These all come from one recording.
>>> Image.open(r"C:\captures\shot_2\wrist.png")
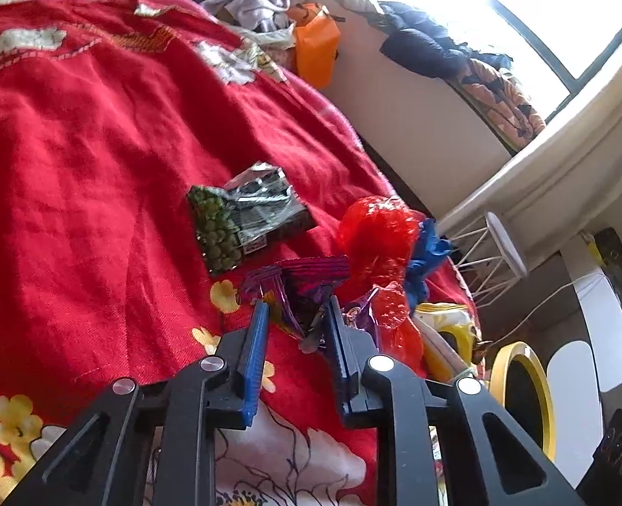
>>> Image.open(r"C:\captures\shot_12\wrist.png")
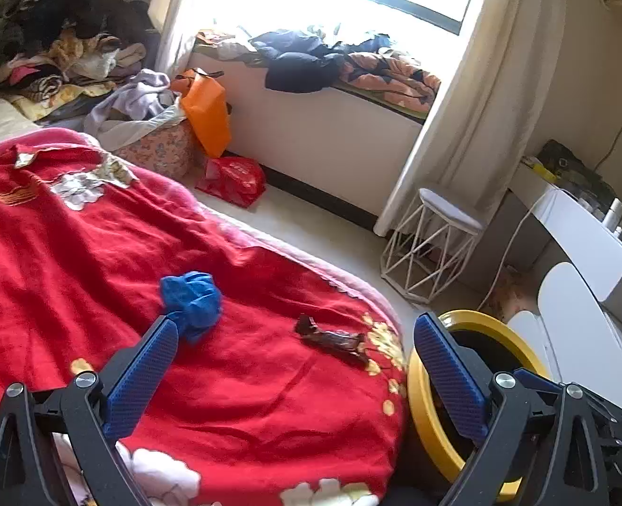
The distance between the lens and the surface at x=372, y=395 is 24.3cm.
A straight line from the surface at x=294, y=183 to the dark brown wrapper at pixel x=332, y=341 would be 140.6cm long.
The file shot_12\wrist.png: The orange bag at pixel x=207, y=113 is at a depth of 121.6cm.
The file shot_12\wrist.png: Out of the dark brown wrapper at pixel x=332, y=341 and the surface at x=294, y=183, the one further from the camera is the surface at x=294, y=183.
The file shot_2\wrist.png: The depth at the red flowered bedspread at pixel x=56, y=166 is 10.6cm.
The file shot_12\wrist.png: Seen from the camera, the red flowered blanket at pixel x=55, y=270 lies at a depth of 20.4cm.
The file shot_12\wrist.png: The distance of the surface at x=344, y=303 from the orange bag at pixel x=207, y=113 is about 125.8cm.
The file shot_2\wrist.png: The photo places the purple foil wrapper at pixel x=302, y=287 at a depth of 12.4cm.
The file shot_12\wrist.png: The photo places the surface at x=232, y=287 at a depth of 29.2cm.
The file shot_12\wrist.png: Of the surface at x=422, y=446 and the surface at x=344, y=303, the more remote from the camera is the surface at x=344, y=303.
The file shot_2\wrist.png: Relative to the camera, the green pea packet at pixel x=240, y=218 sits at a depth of 15.0cm.
